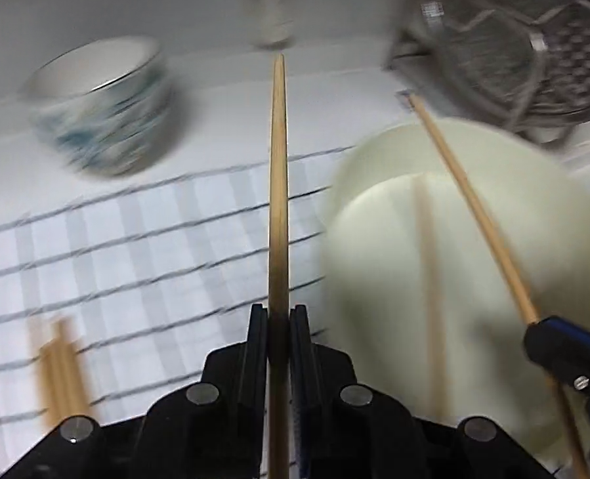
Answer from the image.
pixel of the metal steamer rack ... column 560, row 25
pixel column 384, row 283 z distance from camera ... 286 millimetres
basin (x, y) ... column 573, row 247
the wooden chopstick at column 278, row 195 depth (from camera) ... 150 millimetres
